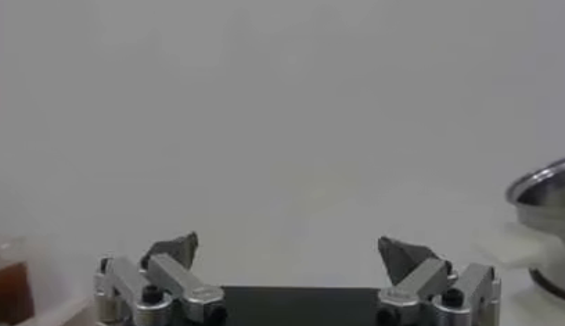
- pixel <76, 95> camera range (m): 0.780
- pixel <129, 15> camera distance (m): 0.765
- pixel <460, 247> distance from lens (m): 0.721
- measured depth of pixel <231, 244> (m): 0.758
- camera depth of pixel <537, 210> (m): 0.364
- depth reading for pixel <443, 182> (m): 0.716
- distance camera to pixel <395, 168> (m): 0.723
